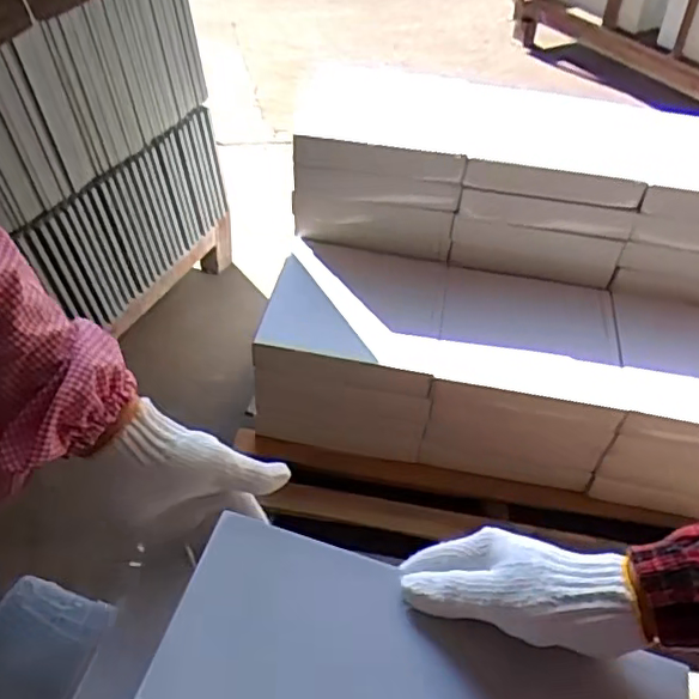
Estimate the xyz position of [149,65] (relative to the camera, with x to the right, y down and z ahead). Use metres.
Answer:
(-0.406, -0.575, 1.393)

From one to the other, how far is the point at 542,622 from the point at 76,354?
324 mm

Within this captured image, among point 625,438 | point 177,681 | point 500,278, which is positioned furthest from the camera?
point 500,278

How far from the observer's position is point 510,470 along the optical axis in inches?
50.34

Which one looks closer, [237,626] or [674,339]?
[237,626]

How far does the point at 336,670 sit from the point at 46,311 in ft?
0.950

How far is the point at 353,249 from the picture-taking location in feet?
4.682

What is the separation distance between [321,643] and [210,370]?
1321 millimetres

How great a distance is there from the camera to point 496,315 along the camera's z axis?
1.278 metres

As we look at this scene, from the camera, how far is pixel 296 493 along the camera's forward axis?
4.071 feet

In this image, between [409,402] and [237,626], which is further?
[409,402]

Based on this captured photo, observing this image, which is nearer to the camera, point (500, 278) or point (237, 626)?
point (237, 626)

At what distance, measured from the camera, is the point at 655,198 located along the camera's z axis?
3.937 feet

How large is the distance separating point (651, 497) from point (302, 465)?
2.113 ft

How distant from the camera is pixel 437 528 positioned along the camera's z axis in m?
1.194

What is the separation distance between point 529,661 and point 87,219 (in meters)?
1.174

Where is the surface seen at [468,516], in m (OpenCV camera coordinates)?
(0.214, 0.301, 1.240)

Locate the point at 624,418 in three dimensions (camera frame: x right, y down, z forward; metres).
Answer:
(0.463, 0.116, 1.160)

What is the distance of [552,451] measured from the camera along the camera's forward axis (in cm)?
123.4

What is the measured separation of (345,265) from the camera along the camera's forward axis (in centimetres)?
140.5

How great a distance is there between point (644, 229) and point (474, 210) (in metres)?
0.305

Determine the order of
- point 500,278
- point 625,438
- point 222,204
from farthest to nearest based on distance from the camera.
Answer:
point 222,204
point 500,278
point 625,438

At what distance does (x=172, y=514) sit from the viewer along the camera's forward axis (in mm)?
519
